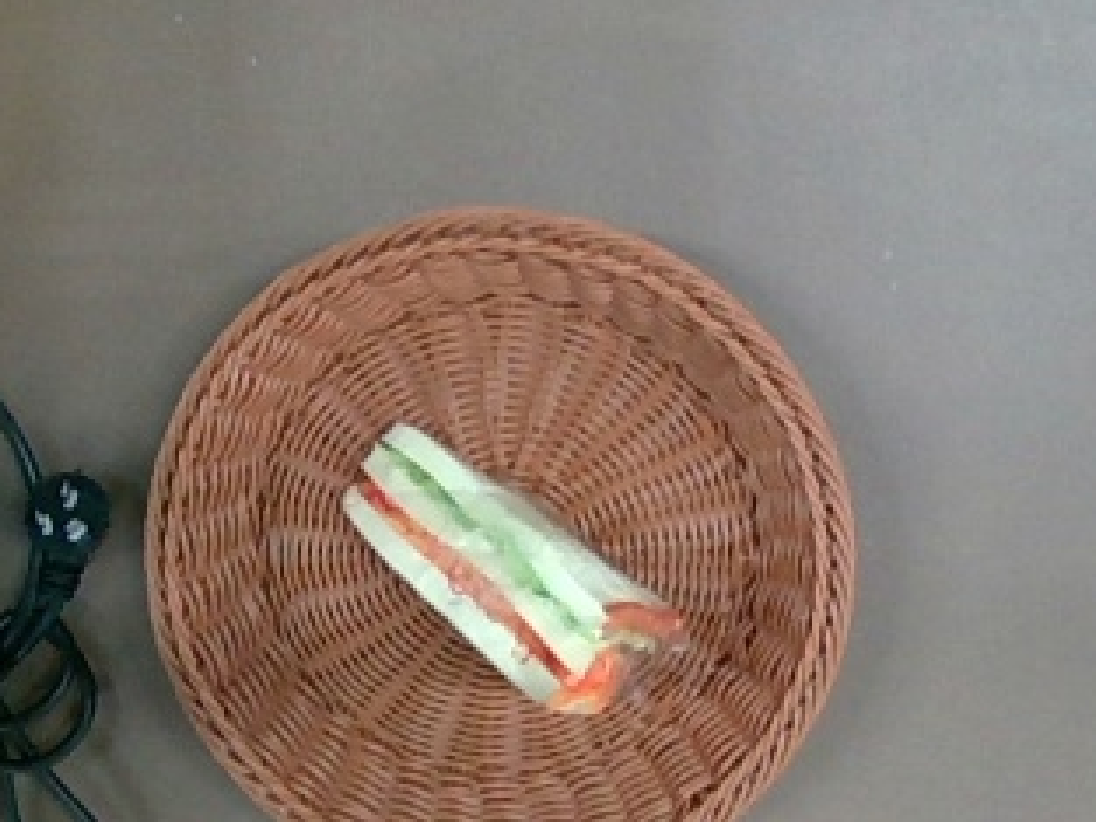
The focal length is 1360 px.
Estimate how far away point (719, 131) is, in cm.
58.3
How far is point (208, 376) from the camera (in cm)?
54.8
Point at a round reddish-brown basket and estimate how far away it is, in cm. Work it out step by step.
Location: (583, 365)
Edge pixels: (148, 554), (852, 554)
Size in the image = 852 − 148 = 704 px
Real size ≈ 29.0 cm
Distance from the camera = focal length × real size ÷ size in the image = 1360 × 29.0 ÷ 704 = 56.0 cm
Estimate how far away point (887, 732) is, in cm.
62.7
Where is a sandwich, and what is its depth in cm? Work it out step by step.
Location: (562, 624)
Edge pixels: (460, 632), (548, 515)
Size in the image = √((548 − 460)² + (632 − 515)²) = 146 px
Real size ≈ 5.6 cm
Distance from the camera = focal length × real size ÷ size in the image = 1360 × 5.6 ÷ 146 = 52.2 cm
